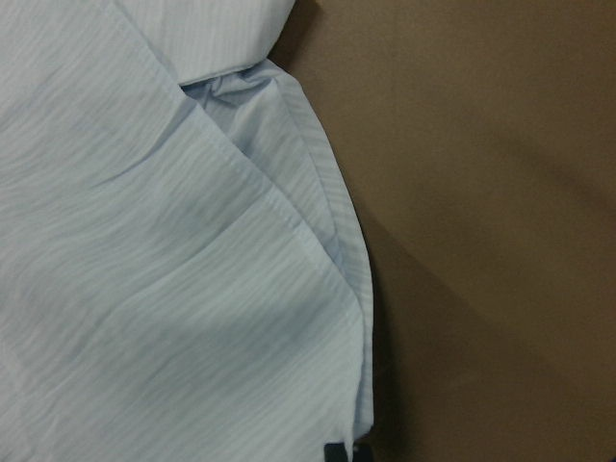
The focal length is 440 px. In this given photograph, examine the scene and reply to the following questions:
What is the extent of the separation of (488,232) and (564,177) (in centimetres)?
3.3

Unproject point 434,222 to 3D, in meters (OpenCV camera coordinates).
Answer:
(0.050, -0.003, 0.178)

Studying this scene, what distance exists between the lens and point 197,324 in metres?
0.192

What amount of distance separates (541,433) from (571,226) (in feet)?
0.256

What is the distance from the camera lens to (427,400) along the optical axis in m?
0.178

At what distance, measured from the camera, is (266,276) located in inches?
7.45

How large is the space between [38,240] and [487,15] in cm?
22.4

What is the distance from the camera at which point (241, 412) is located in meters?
0.191

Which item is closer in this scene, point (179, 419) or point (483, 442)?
point (483, 442)

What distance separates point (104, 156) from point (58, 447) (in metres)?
0.143

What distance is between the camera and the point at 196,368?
0.193 m

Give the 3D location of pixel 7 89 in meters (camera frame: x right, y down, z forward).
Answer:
(-0.164, -0.076, 0.241)

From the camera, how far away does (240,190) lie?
0.197m

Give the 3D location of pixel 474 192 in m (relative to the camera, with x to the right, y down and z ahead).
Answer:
(0.064, -0.014, 0.174)

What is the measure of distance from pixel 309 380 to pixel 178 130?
0.413 ft

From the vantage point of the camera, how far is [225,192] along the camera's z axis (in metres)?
0.198

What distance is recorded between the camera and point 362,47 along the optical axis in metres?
0.188

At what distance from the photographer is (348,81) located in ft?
0.622

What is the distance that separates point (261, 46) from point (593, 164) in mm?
137

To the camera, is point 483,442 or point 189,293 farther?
point 189,293

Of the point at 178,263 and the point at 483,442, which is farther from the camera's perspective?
the point at 178,263
